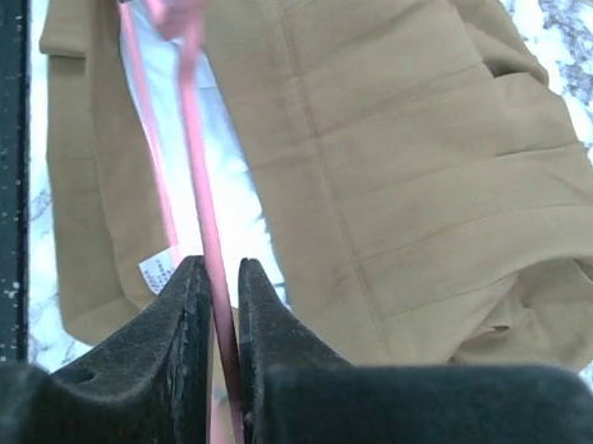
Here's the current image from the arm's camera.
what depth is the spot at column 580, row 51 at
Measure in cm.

42.1 centimetres

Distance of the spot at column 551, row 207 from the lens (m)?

0.313 metres

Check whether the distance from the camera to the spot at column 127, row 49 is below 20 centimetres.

No

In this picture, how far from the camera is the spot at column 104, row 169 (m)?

0.323 metres

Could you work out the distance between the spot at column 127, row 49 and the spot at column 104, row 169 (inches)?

3.2 inches

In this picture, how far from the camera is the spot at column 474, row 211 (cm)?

31.2 centimetres

